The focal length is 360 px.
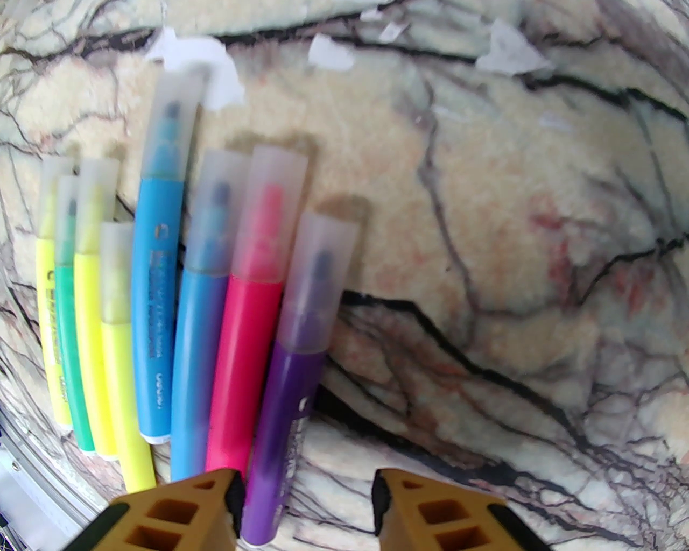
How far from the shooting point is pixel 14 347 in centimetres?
16.5

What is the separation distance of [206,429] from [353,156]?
0.10 m

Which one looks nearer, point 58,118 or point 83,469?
point 58,118

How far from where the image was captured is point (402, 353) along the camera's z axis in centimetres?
10.1

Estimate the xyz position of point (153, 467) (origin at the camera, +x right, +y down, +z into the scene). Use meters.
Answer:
(-0.072, 0.086, 0.137)

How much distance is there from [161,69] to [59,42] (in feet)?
0.32

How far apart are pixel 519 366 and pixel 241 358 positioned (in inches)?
3.22

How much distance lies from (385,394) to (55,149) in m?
0.17

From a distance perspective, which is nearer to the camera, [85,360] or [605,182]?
[605,182]

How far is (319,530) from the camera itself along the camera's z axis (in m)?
0.12

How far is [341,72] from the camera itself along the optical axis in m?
0.09

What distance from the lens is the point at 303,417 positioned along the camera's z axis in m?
0.10

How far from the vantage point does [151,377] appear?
4.41 inches

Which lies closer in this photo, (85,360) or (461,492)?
(461,492)

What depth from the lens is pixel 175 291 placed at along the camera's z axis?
11.5cm

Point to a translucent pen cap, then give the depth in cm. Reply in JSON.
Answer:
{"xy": [271, 210], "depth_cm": 9.8}

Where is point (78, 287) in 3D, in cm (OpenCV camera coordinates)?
(-8.7, 0.3, 11.6)

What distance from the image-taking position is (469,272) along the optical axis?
9.2 centimetres
